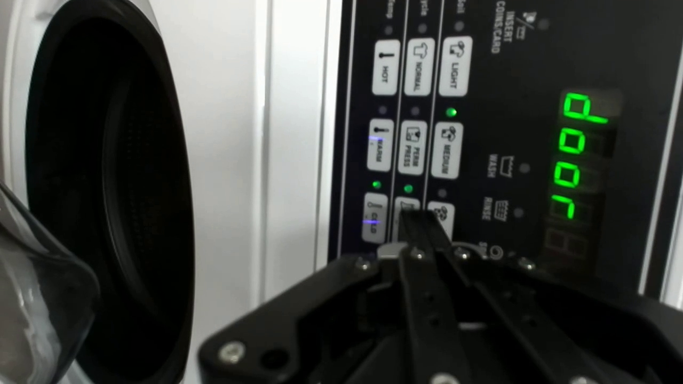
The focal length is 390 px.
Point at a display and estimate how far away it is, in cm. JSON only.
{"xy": [571, 141], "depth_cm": 15.3}
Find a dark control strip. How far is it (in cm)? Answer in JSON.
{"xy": [496, 96], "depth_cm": 16.6}
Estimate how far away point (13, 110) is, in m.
0.49
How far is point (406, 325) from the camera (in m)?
0.09
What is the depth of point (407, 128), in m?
0.19
